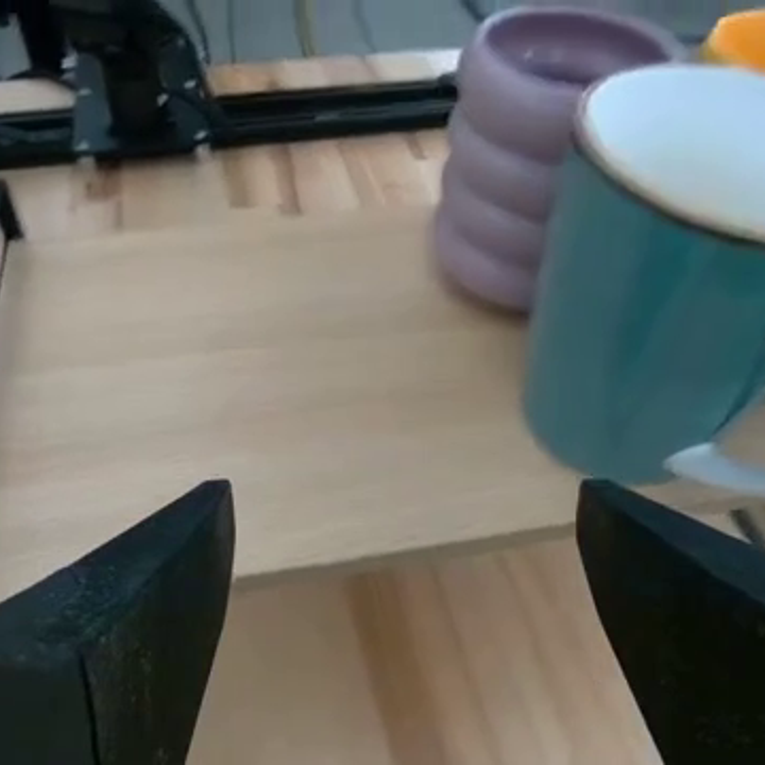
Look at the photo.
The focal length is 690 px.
[request] Suppose a radar at the camera lens pinged once. Would the echo off the ribbed purple mug at (540,52) arrive after the echo off the blue mug at (744,198)?
[reply] yes
[request] Drag the ribbed purple mug at (540,52) horizontally toward the nearest side edge of the frame. Which of its sides is at the front, left or right?
[reply] right
[request] Using the usual image convention with the origin at the top-left corner, which has a smaller row index: the ribbed purple mug at (540,52) or the blue mug at (744,198)?
[reply] the ribbed purple mug
[request] Would it be correct to say the ribbed purple mug at (540,52) sits farther from the lens than the blue mug at (744,198)?
[reply] yes
[request] If the items were listed from top to bottom as they appear in the image, would the ribbed purple mug at (540,52) come after the blue mug at (744,198)?
[reply] no
[request] Does a leftward nudge carry the blue mug at (744,198) toward the centre or away from the centre of the image?
[reply] toward the centre
